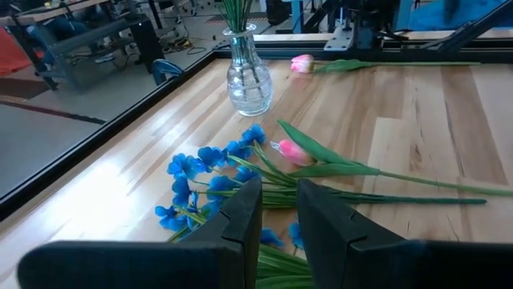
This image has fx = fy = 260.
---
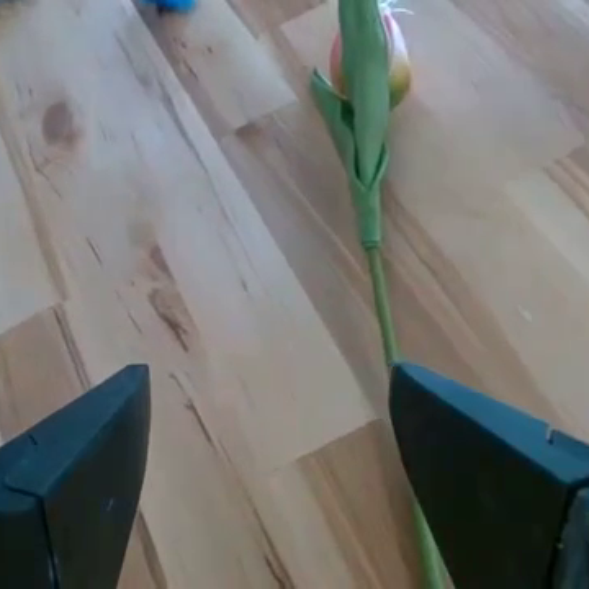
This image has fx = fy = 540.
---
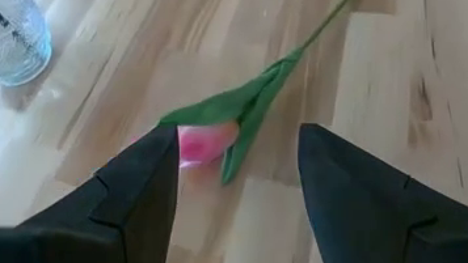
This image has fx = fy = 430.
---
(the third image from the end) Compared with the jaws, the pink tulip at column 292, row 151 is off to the right.
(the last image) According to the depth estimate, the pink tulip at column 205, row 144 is 9.8 inches from the camera.
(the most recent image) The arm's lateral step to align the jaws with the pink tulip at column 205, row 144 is 0.4 inches left.
